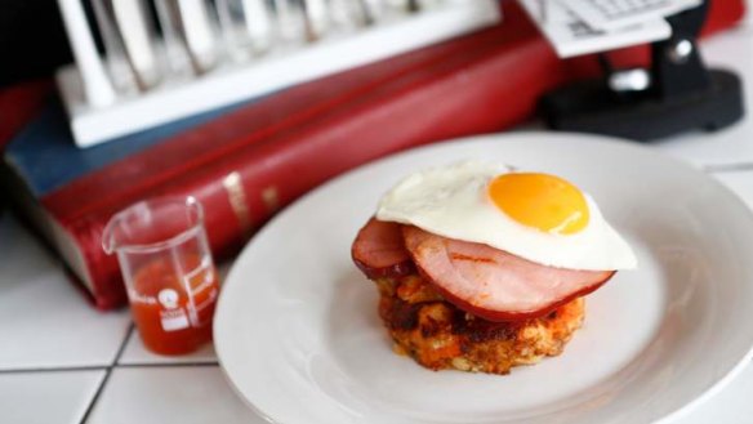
the small glass beaker @ <165, 272> / the fried egg @ <508, 215> distance - 0.179 metres.
nearest pick (the hash brown patty @ <467, 331>, the point at <444, 76>) - The hash brown patty @ <467, 331>.
the ham slice @ <495, 277> distance to camera - 0.627 metres.
real distance the ham slice @ <495, 277> to the hash brown patty @ <467, 331> - 0.032 metres.
